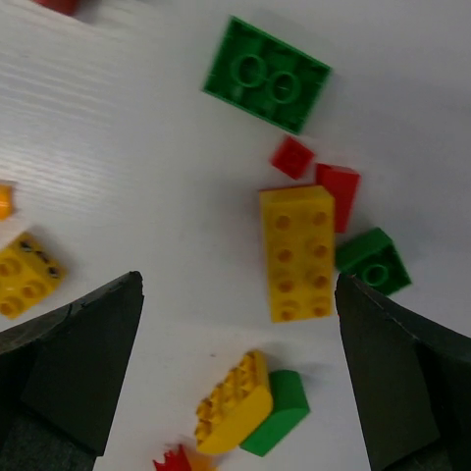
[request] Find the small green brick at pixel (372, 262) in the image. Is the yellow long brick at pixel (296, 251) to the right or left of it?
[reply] left
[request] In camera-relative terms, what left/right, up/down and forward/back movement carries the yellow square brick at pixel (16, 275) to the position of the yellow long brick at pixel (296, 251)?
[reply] 13.8 cm to the right, 1.3 cm up and 1.4 cm back
